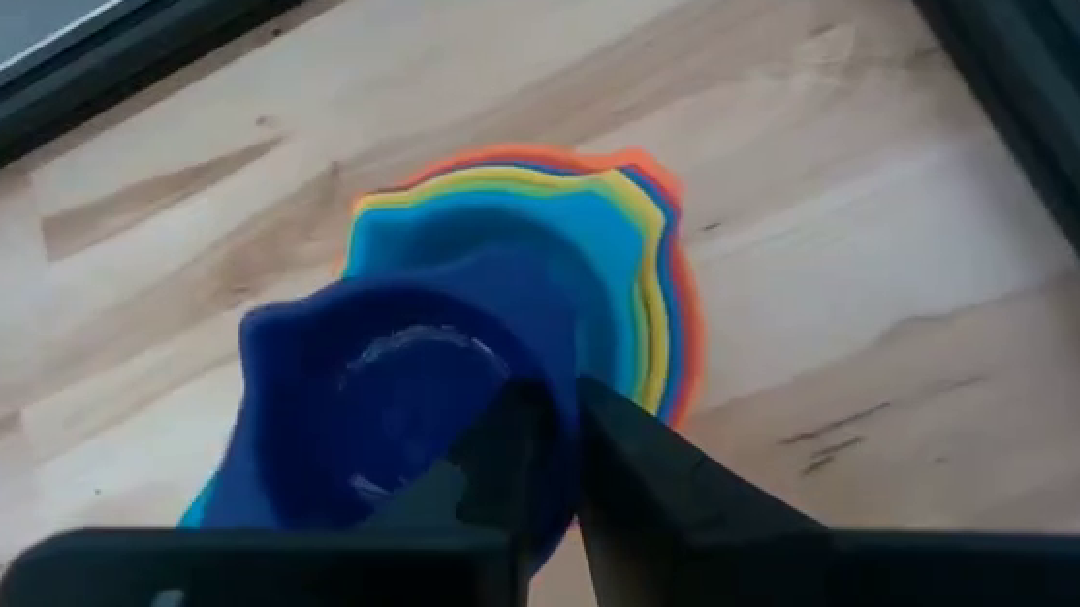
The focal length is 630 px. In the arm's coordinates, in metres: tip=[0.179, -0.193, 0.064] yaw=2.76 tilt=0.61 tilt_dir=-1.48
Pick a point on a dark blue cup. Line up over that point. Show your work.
Dark blue cup: pixel (400, 400)
Where the gripper would land: (613, 407)
Error right in the image ≈ -0.025 m
Error up in the image ≈ 0.001 m
Image right, in the arm's axes = (cos(yaw), sin(yaw)) = (cos(2.76), sin(2.76)) = (-0.928, 0.372)
Image up, in the arm's axes = (-sin(yaw), cos(yaw)) = (-0.372, -0.928)
Move = error right × image right + error up × image up = -0.025 × (-0.928, 0.372) + 0.001 × (-0.372, -0.928) = (0.023, -0.010) m
Goal = tip + move = (0.179, -0.193) + (0.023, -0.010) = (0.202, -0.203) m
Length of the move = √(0.023² + (-0.010)²) = 0.025 m
Lined up before the move (within 0.02 m)? 0.025 ≥ 0.02, so no
